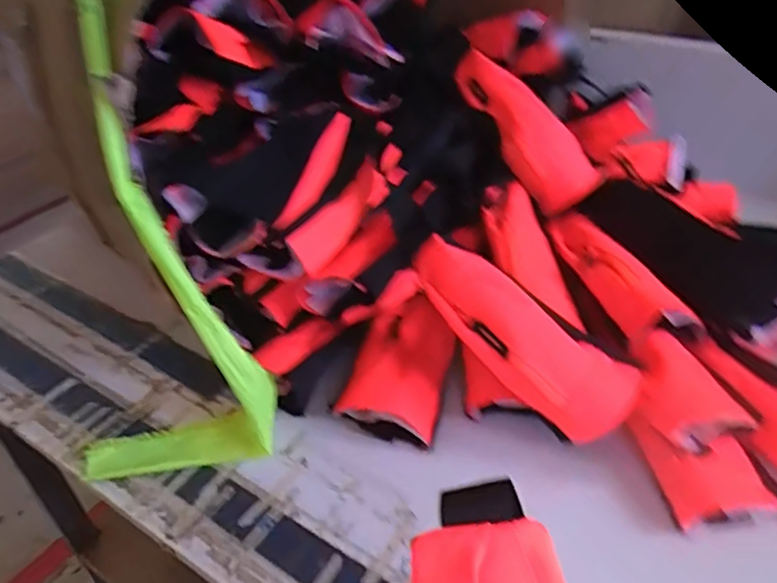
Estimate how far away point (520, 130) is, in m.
0.71
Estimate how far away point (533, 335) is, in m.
0.51
